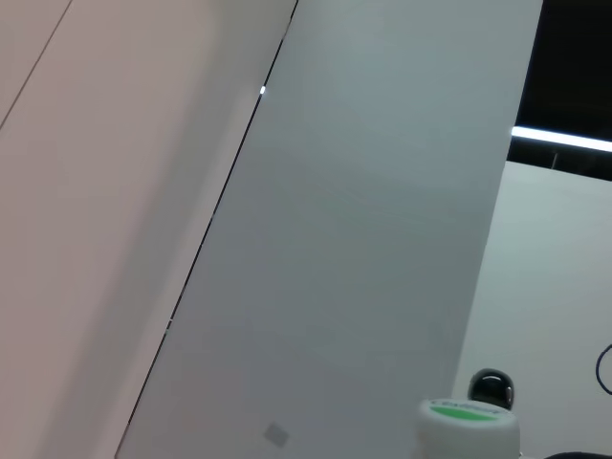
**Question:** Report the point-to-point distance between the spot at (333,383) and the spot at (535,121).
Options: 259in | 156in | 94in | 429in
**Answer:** 156in

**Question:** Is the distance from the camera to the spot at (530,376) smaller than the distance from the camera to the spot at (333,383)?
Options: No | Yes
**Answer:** No

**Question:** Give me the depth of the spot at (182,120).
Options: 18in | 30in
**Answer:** 30in

